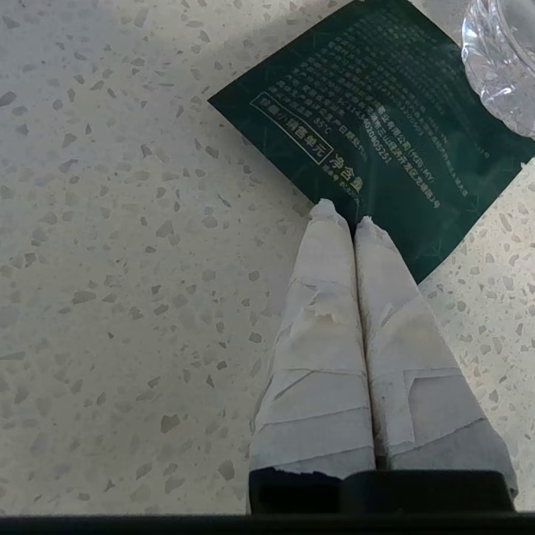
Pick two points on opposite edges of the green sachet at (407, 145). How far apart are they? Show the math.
Actual size ≈ 7.5 cm
Endpoints: (296, 38), (481, 217)
Size in the image = √((481 - 296)² + (217 - 38)²) = 257 px
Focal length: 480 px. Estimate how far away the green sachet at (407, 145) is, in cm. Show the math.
Distance = focal length · actual size / size in the image = 480 · 7.5 / 257 = 14.0 cm
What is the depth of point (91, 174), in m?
0.118
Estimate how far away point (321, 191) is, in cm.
12.5
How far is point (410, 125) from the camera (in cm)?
13.7
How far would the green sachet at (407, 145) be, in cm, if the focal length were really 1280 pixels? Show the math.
Distance = focal length · actual size / size in the image = 1280 · 7.5 / 257 = 37.4 cm
